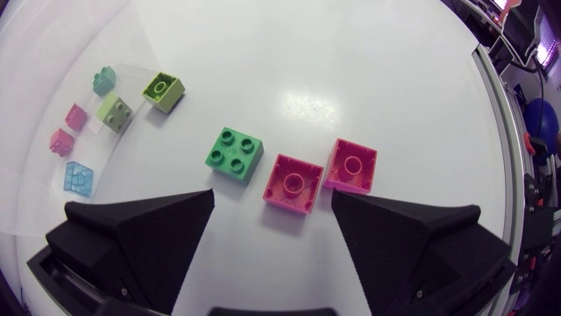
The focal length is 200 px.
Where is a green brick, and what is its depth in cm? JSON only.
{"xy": [234, 154], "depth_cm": 13.7}
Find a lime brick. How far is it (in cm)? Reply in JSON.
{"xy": [164, 90], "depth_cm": 16.6}
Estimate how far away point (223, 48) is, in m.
0.21
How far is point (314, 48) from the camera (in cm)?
20.4
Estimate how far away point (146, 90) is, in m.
0.17
